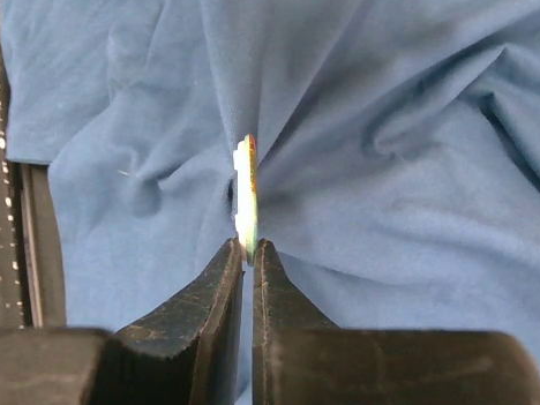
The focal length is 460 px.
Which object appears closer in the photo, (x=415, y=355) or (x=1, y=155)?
(x=415, y=355)

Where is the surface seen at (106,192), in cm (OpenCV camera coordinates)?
(-10.2, -0.6, 28.0)

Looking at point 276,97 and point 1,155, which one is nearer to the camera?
point 276,97

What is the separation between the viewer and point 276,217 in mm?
267

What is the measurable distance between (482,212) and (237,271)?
20.1 cm

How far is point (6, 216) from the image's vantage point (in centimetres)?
29.1

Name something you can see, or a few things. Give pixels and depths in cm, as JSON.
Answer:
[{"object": "brooch", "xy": [247, 186], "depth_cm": 13.6}]

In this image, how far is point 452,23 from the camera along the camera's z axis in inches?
10.32

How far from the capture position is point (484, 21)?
0.844 feet

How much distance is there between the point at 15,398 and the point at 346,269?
0.804ft

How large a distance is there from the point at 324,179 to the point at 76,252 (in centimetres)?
16.1

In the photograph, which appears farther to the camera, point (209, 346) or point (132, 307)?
point (132, 307)

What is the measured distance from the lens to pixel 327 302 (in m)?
0.273

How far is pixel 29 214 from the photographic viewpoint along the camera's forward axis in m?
0.292

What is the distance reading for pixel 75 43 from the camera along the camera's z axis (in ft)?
0.936

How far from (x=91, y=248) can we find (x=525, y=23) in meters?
0.294

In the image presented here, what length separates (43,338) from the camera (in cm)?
3.4

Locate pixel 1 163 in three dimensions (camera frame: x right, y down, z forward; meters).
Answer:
(-0.175, -0.026, 0.291)
